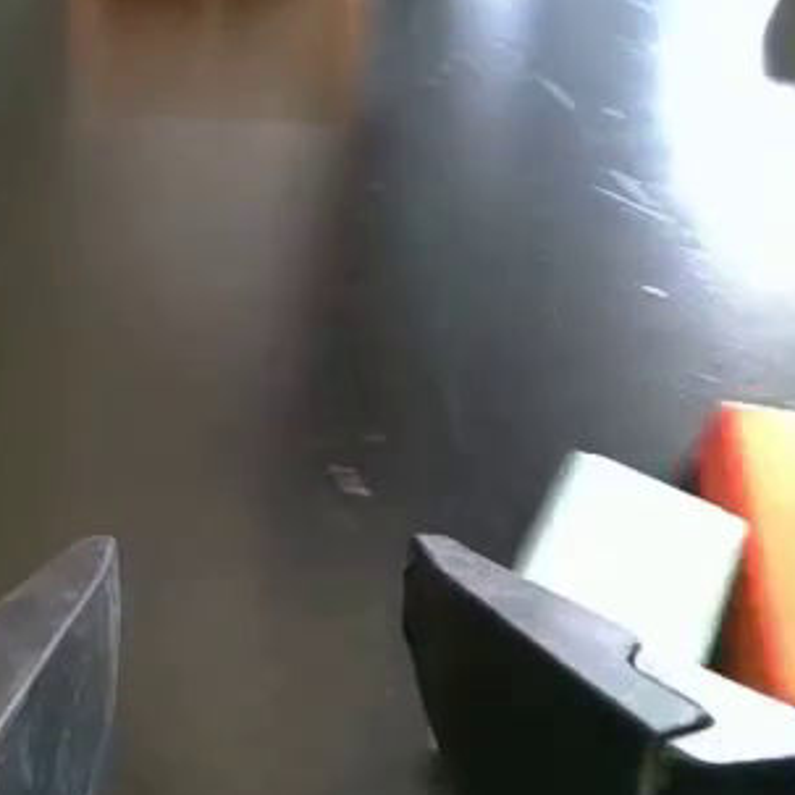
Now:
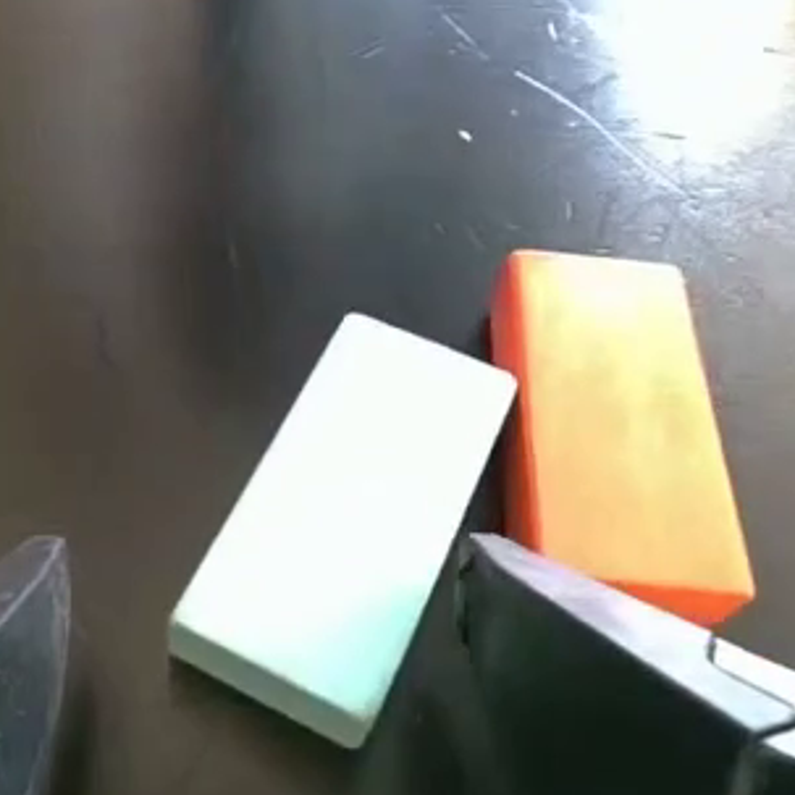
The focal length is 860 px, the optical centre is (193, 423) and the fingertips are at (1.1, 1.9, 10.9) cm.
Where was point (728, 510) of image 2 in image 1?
out of view
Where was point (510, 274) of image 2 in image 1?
[723, 424]
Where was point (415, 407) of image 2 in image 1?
[653, 542]
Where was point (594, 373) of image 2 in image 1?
out of view
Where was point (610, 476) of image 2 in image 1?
out of view
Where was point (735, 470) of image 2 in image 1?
out of view
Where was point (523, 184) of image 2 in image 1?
[712, 339]
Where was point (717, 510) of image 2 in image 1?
out of view
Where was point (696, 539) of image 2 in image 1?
out of view
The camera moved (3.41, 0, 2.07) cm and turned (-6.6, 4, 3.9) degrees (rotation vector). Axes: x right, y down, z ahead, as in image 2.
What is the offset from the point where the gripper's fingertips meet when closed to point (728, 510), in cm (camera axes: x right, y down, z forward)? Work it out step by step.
In image 1: out of view, so can't triangulate
Estimated depth ≈ 12.0 cm
Right of the camera = (x − centre x) × depth / focal length = (728 − 193) × 12.0 / 860 = 7.5 cm
Down from the camera = (y − centre y) × depth / focal length = (510 − 423) × 12.0 / 860 = 1.2 cm
From the fingertips = (right, down, depth) − fingertips = (7.5, 1.2, 12.0) − (1.1, 1.9, 10.9) = (6.4, -0.7, 1.1) cm
Would the fingertips close on that exact spot? no
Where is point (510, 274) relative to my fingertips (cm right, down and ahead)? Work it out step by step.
In image 1: (723, 424)
Lens distortion: small
With the camera's turn undone = (723, 424) rotated by (6.6, -4, -3.9) degrees = (643, 293)
Disparity in x = 643 − 510 = 133 px
Pixels from centre = 643 − 193 = 450 px
Depth = (focal length × move right − pixels from centre × move ahead) / disparity = (860 × 3.41 − 450 × 2.07) / 133 = (2932.6 − 931.5) / 133 = 2001.1 / 133 = 15.0 cm
Right of the camera = (x − centre x) × depth / focal length = (510 − 193) × 15.0 / 860 = 5.5 cm
Down from the camera = (y − centre y) × depth / focal length = (274 − 423) × 15.0 / 860 = -2.6 cm
From the fingertips = (right, down, depth) − fingertips = (5.5, -2.6, 15.0) − (1.1, 1.9, 10.9) = (4.4, -4.5, 4.1) cm
Would the fingertips close on that exact spot? no
